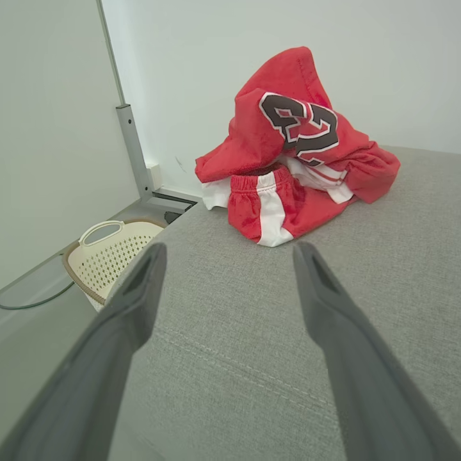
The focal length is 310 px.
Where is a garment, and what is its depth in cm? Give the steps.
Position in the image: (289, 133)
Endpoints: (235, 99), (330, 217)
Size in the image = √((330 − 235)² + (217 − 99)²) = 151 px
Actual size ≈ 15.4 cm
Depth = focal length × actual size / size in the image = 310 × 15.4 / 151 = 31.6 cm
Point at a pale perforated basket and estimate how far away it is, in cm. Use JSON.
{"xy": [95, 258], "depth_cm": 78.9}
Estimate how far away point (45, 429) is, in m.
0.05
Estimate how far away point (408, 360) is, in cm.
21.7
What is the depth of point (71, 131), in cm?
79.5
